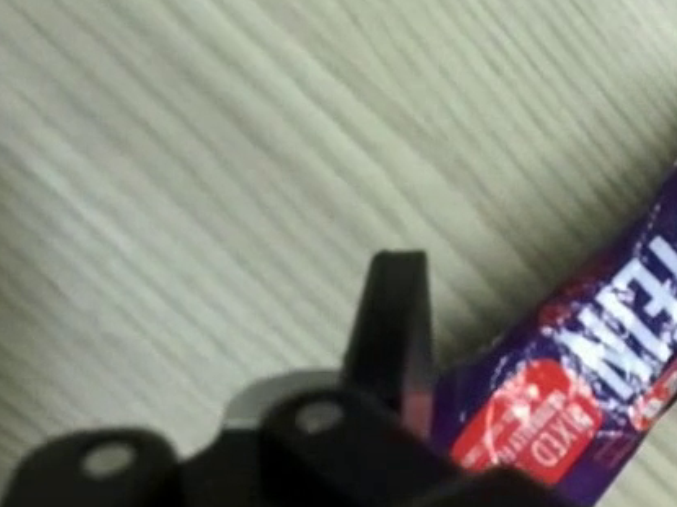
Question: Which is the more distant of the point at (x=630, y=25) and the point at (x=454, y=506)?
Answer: the point at (x=630, y=25)

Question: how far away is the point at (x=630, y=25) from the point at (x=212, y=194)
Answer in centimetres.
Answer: approximately 8.8 cm

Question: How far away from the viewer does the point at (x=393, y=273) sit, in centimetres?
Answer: approximately 14.9 cm

